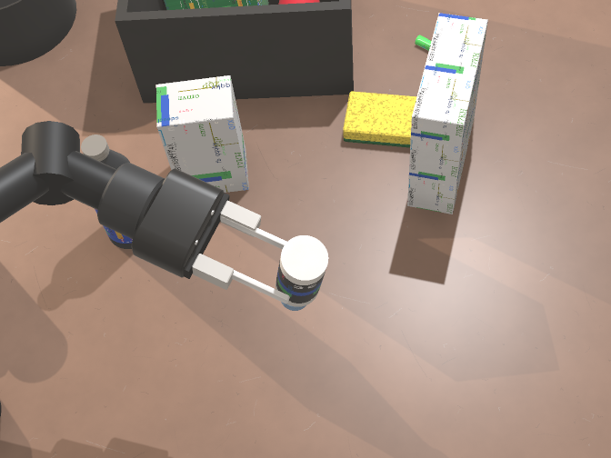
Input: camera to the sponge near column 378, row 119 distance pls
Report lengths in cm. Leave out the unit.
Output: 127
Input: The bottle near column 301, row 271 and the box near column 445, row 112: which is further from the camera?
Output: box
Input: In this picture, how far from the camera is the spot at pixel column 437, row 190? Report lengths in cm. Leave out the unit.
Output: 118
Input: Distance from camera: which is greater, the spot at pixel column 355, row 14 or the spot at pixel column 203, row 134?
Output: spot at pixel column 355, row 14
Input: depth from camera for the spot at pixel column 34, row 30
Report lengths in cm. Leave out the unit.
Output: 136
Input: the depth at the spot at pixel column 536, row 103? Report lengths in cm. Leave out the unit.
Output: 130
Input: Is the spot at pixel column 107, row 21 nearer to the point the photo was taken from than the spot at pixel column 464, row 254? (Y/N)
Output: N.
